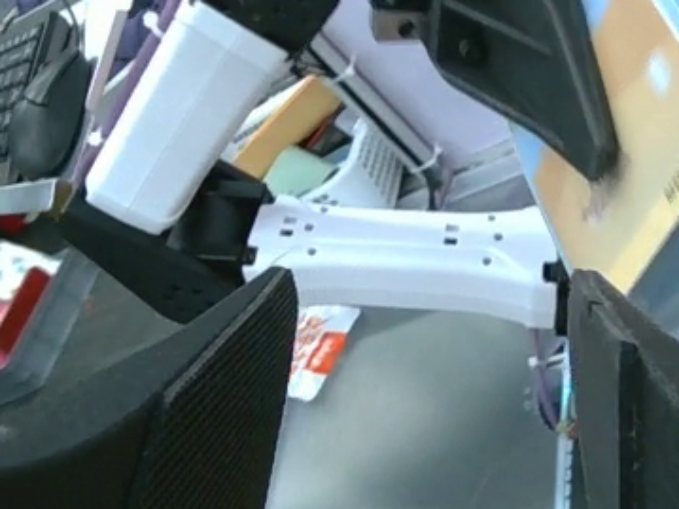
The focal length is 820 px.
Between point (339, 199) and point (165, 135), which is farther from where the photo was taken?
point (339, 199)

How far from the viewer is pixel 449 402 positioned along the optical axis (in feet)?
2.26

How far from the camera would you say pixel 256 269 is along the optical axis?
51.1cm

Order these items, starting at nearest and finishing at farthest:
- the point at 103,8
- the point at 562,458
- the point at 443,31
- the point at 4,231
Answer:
the point at 443,31, the point at 562,458, the point at 103,8, the point at 4,231

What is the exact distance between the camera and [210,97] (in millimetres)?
413

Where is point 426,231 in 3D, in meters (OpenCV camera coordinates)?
(0.056, -0.014, 0.507)

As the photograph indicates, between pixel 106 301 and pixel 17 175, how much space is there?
2998 millimetres

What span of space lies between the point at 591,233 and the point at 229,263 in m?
0.33

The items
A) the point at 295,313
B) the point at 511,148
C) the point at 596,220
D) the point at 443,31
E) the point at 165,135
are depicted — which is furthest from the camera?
the point at 511,148

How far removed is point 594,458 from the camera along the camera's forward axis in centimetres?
11.2

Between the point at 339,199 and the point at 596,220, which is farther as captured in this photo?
the point at 339,199

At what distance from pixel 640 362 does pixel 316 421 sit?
71.9 centimetres

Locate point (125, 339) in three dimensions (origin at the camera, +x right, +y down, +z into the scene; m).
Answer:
(-0.766, 0.305, 3.186)

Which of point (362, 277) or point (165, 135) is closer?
point (165, 135)

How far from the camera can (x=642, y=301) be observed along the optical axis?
0.633 ft

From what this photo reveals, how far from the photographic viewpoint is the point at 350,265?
0.50m

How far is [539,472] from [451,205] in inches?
13.23

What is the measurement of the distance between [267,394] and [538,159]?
0.463 feet

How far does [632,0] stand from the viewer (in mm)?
175

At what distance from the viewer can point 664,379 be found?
0.09 metres

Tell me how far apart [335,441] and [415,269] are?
0.32 m

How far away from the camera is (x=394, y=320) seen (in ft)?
2.64

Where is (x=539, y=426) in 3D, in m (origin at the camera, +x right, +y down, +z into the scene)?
(0.151, 0.129, 0.607)
